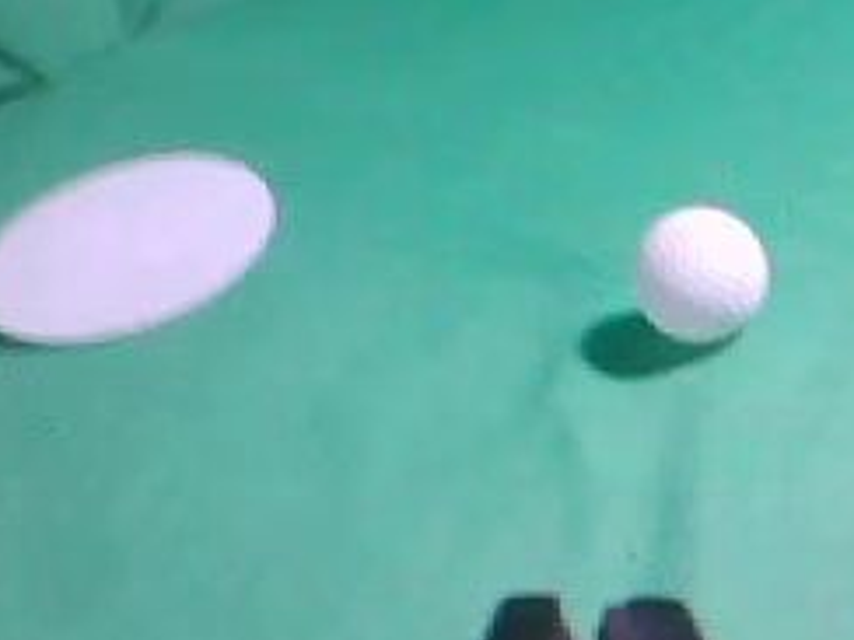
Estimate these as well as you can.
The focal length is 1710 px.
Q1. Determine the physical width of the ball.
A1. Close to 1.5 in.

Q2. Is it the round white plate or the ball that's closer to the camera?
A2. It's the ball.

